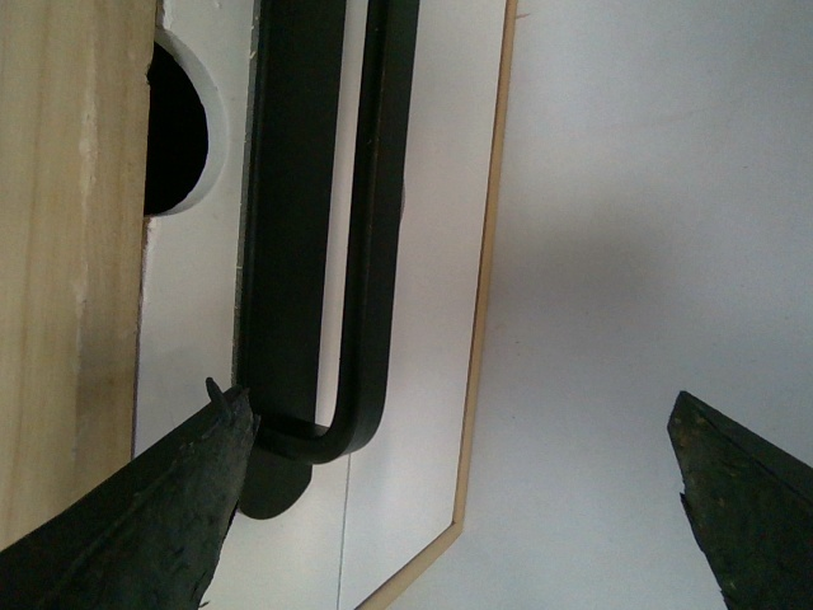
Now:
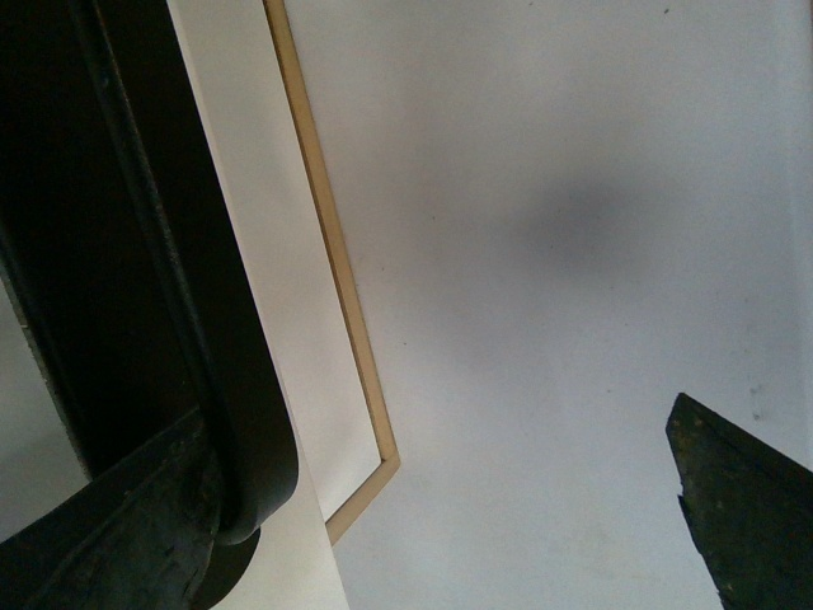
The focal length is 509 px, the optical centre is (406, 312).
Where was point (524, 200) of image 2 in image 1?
[697, 336]
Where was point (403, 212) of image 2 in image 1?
[571, 309]
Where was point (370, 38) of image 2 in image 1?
[596, 157]
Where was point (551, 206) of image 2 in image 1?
[723, 351]
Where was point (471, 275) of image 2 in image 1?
[619, 385]
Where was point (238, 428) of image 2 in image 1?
on the gripper
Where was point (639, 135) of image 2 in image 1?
out of view
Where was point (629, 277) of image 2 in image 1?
[782, 438]
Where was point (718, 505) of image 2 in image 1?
on the gripper
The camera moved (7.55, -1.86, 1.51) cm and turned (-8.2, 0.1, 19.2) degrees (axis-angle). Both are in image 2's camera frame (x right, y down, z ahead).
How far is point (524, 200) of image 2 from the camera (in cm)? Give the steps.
In image 1: (697, 336)
Lens distortion: small
Corrected for the turn = (697, 336) rotated by (8.2, -0.1, -19.2) degrees = (680, 166)
Disparity in x = 680 - 524 = 156 px
Pixels from centre = 680 - 406 = 274 px
Depth = (focal length * move right - pixels from centre * move ahead) / disparity = (509 * 7.55 - 274 * 1.51) / 156 = (3842.95 - 413.74) / 156 = 3429.21 / 156 = 22.0 cm
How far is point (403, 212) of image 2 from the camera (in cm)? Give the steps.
In image 1: (571, 309)
Lens distortion: small
Corrected for the turn = (571, 309) rotated by (8.2, -0.1, -19.2) degrees = (551, 182)
Disparity in x = 551 - 403 = 148 px
Pixels from centre = 551 - 406 = 145 px
Depth = (focal length * move right - pixels from centre * move ahead) / disparity = (509 * 7.55 - 145 * 1.51) / 148 = (3842.95 - 218.95) / 148 = 3624 / 148 = 24.5 cm
